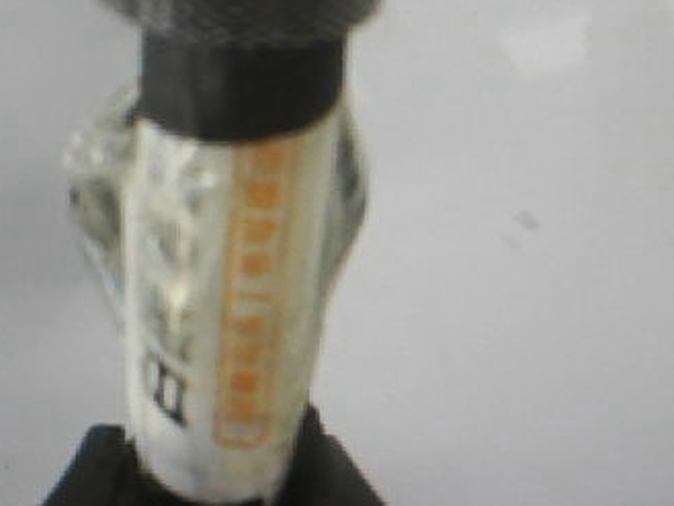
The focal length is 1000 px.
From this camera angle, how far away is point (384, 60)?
15.1cm

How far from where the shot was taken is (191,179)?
7.8cm

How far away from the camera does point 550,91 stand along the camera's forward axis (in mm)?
162

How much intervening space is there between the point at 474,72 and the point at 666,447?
5.20 inches

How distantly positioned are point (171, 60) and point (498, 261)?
124 millimetres

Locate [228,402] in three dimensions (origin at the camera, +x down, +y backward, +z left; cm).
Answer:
(1.4, -9.2, 1.0)

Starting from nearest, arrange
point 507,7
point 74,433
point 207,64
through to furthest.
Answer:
point 207,64
point 507,7
point 74,433

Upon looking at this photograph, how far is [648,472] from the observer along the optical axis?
257 mm

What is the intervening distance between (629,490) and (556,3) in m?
0.153

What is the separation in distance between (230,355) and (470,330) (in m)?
0.120

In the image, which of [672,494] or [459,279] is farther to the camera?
[672,494]

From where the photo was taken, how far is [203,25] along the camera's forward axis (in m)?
0.069

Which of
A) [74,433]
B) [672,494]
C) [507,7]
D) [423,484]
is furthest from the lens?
[672,494]

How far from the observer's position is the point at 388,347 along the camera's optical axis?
7.93 inches

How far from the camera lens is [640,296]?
0.672ft

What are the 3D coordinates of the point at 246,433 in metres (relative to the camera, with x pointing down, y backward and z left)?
(0.017, -0.095, 0.009)

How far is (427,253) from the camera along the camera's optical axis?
18.4 cm

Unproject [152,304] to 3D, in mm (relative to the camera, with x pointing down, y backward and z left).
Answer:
(5, -87, 16)

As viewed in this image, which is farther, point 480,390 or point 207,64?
point 480,390

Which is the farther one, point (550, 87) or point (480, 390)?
point (480, 390)

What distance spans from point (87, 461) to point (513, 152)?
9.2cm

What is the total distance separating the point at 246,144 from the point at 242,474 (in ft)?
0.124

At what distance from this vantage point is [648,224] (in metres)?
0.190
